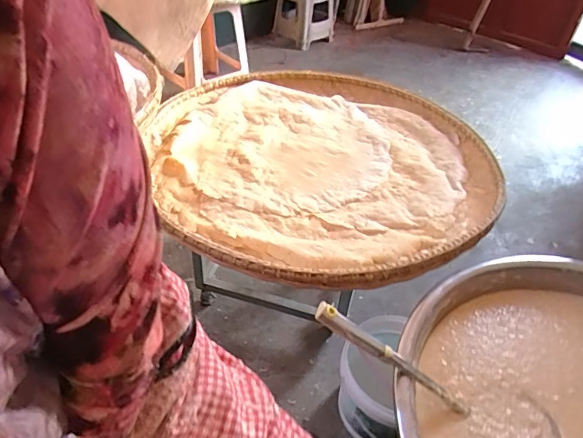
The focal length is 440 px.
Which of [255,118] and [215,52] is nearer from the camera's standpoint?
[255,118]

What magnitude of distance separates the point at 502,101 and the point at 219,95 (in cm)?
144.2

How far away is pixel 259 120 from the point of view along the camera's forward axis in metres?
1.161

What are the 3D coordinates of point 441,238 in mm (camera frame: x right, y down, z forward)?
(283, 36, 835)

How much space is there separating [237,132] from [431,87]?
148.1 cm

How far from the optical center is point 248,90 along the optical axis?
1.256 meters

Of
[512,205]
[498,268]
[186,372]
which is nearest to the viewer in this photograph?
[186,372]

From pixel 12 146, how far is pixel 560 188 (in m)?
1.799

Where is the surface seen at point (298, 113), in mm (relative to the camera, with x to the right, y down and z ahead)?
(18, -282, 1181)

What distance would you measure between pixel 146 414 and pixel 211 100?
969 millimetres

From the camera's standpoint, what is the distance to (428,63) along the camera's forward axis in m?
2.396

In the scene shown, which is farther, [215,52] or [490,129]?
[215,52]

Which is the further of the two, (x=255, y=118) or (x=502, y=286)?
(x=255, y=118)

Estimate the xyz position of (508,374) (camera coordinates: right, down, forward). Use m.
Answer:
(0.328, 0.234, 0.667)

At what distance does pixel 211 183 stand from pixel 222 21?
166.9 centimetres

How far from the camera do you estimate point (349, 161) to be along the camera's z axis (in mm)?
1047

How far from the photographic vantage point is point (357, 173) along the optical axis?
1.006m

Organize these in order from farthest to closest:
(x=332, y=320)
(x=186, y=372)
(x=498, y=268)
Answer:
(x=498, y=268) → (x=332, y=320) → (x=186, y=372)

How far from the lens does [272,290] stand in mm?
1199

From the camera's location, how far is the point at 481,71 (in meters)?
2.293

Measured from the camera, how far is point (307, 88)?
4.518 feet

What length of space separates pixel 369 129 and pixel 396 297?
0.475 meters

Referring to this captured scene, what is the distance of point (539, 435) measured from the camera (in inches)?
23.79
